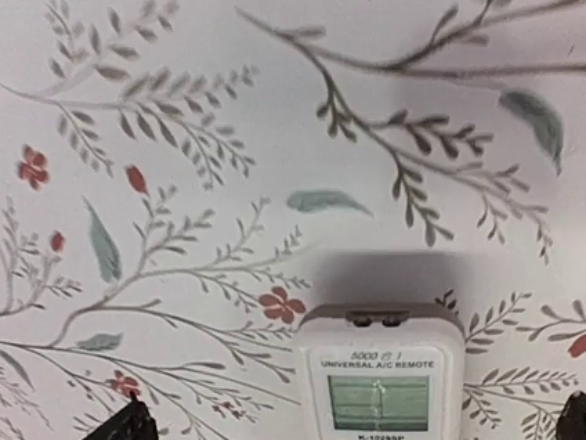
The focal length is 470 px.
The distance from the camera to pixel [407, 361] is 12.5 cm.
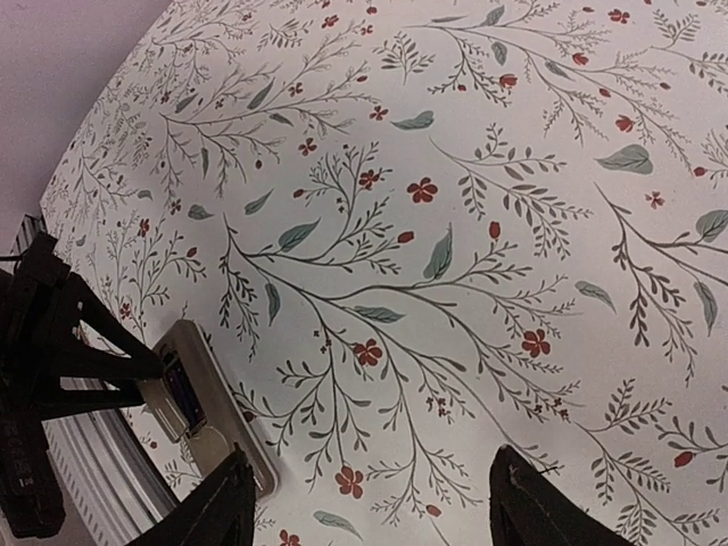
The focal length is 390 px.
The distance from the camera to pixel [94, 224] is 35.9 cm.
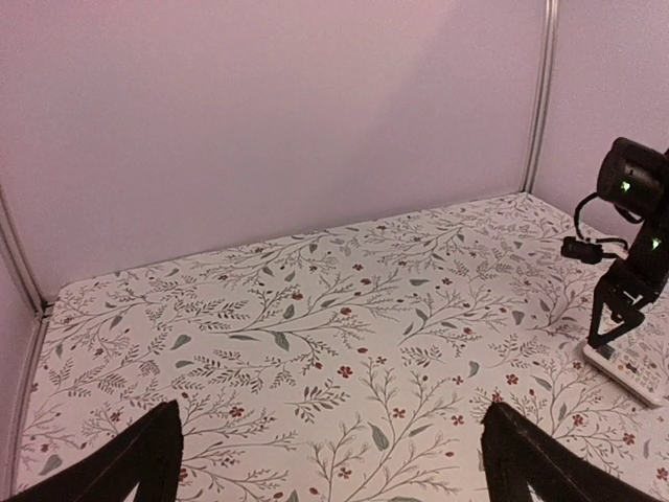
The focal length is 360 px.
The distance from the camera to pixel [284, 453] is 29.4 cm.
